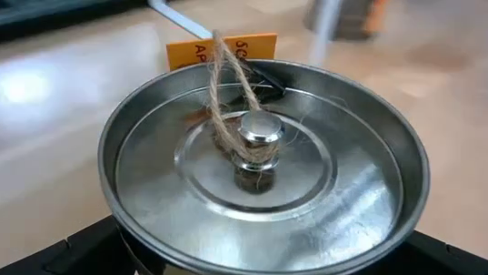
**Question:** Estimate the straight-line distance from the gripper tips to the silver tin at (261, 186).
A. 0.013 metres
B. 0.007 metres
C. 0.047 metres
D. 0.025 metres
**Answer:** D. 0.025 metres

